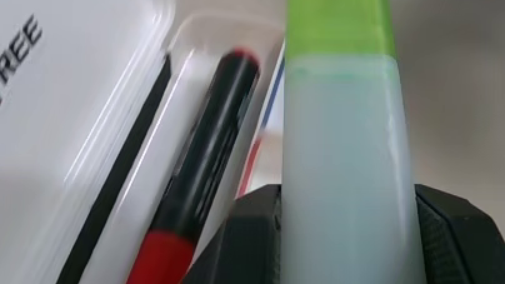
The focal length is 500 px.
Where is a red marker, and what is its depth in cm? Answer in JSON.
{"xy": [194, 177], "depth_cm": 18.7}
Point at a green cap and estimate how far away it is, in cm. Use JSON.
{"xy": [340, 11], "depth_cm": 11.3}
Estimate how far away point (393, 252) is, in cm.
7.9
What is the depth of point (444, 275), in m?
0.071
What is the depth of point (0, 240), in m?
0.134
